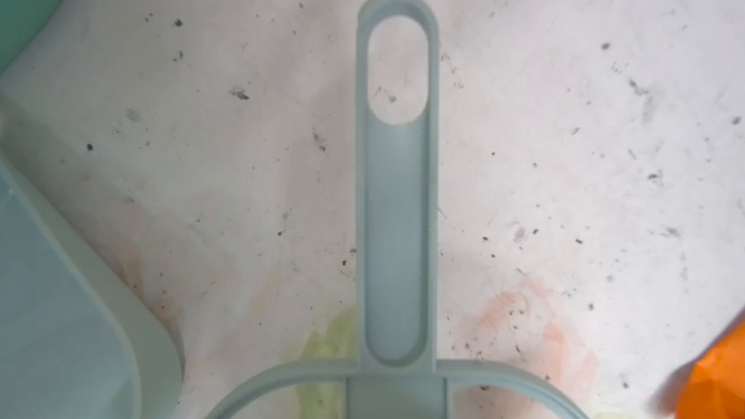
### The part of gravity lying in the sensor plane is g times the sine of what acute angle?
10 deg

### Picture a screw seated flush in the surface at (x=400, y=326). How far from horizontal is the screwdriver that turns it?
82 deg

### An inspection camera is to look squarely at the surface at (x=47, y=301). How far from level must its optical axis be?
90 deg

